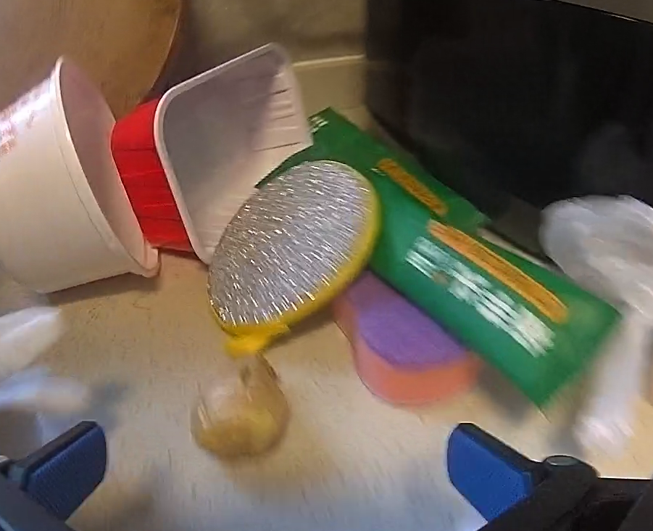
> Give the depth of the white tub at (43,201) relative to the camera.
25.5 cm
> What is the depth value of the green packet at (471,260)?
24.2 cm
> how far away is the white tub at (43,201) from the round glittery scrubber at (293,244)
13.5 cm
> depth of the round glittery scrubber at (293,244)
28.7 cm
